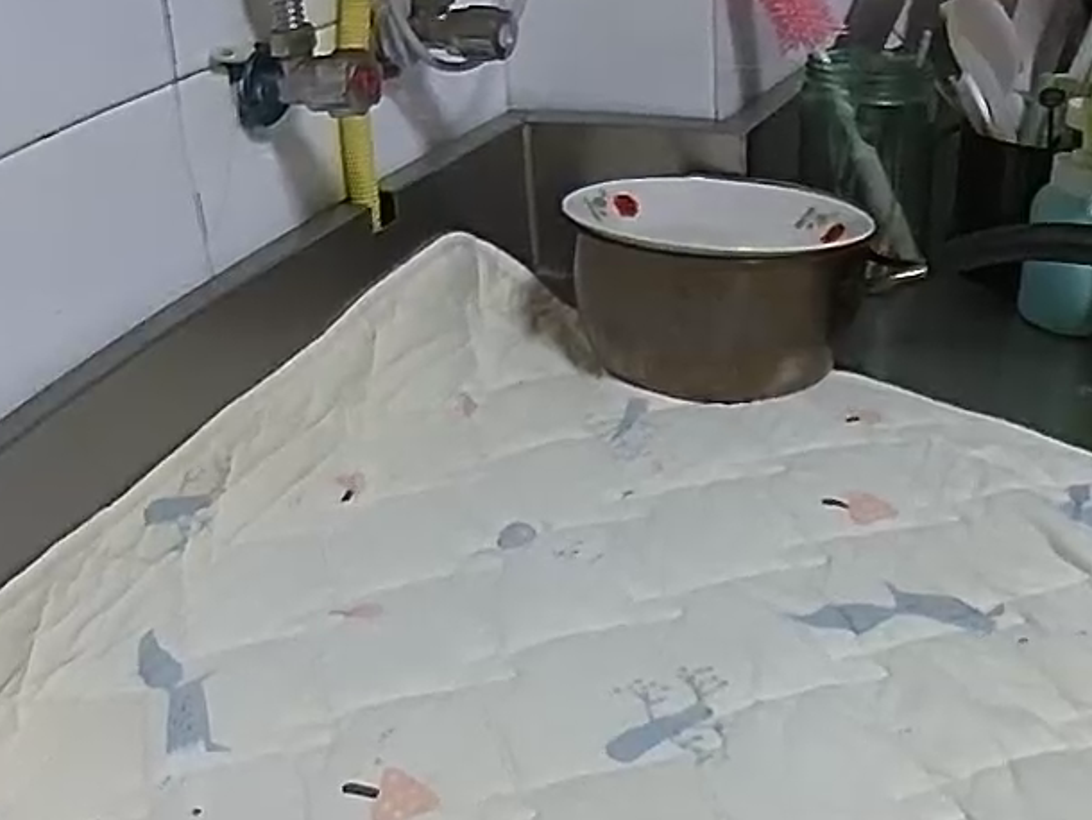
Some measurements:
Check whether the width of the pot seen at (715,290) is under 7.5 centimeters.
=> No
